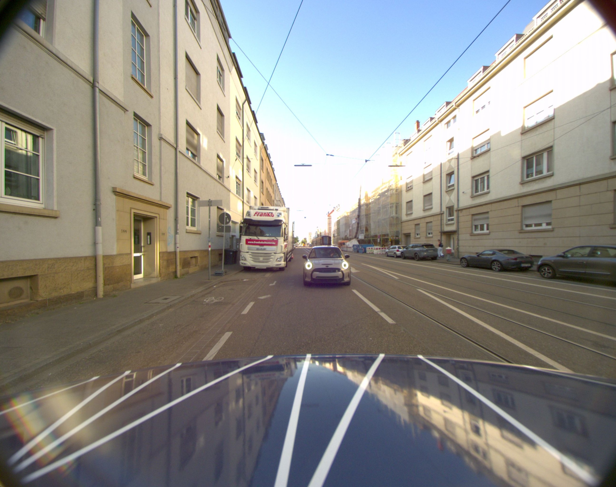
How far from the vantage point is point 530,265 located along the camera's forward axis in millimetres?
11378

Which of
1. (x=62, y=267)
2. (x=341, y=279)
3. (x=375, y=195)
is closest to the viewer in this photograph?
(x=62, y=267)

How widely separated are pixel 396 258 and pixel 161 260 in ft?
72.9

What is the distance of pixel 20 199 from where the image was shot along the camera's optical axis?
4527 mm

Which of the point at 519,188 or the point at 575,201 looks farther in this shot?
the point at 519,188

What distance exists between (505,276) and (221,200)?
17.2m

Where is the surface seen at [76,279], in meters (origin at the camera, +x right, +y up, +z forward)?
(-5.45, -0.79, 5.07)

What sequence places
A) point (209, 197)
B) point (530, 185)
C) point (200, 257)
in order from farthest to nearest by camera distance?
point (530, 185) > point (209, 197) > point (200, 257)

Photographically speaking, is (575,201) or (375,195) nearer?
(575,201)

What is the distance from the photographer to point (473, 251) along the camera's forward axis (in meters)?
18.4

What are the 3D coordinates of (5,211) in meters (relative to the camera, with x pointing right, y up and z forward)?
(-5.64, 0.64, 4.01)

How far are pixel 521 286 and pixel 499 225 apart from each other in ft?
34.3

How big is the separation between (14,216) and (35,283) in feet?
4.37

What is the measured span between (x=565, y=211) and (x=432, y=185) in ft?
42.2

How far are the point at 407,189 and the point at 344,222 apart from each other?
103 ft

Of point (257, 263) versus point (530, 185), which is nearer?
point (257, 263)

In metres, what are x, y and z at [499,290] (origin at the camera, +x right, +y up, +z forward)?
(6.58, -1.55, 7.46)

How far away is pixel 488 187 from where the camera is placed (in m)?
17.2

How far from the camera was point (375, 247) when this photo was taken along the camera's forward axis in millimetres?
34370

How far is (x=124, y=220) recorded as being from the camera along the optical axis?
646cm

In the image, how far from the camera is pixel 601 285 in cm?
862

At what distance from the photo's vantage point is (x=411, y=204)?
2872cm

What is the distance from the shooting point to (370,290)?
7.44m
